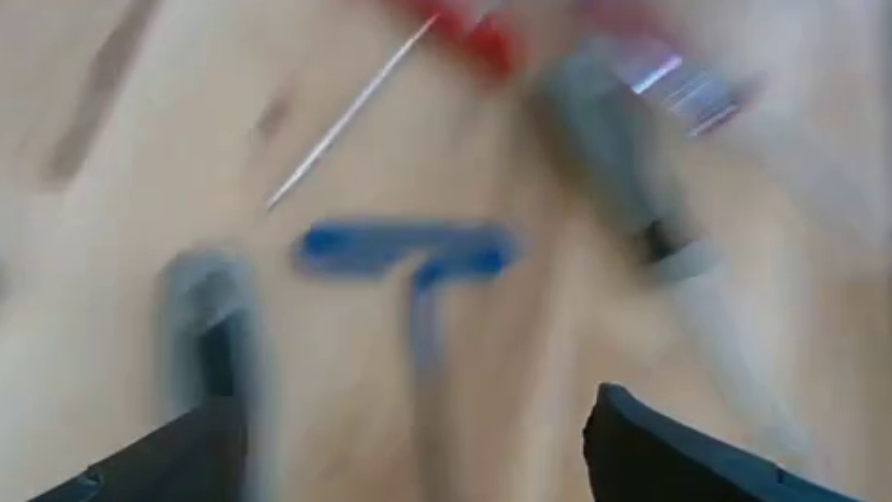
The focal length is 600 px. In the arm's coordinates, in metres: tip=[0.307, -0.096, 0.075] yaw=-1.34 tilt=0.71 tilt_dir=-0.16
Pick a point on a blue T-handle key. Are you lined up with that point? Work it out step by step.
Blue T-handle key: pixel (409, 251)
Spot straight below the gripper: (308, 459)
Error right in the picture ≈ 0.035 m
Error up in the picture ≈ 0.073 m
Picture right, in the arm's axes = (cos(yaw), sin(yaw)) = (cos(-1.34), sin(-1.34)) = (0.229, -0.973)
Picture up, in the arm's axes = (-sin(yaw), cos(yaw)) = (0.973, 0.229)
Move = error right * picture right + error up * picture up = 0.035 * (0.229, -0.973) + 0.073 * (0.973, 0.229) = (0.079, -0.017) m
New position = tip + move = (0.307, -0.096) + (0.079, -0.017) = (0.386, -0.113) m
Length of the move = sqrt(0.079^2 + (-0.017)^2) = 0.081 m
Lined up (within 0.02 m)? 0.081 >= 0.02, so no
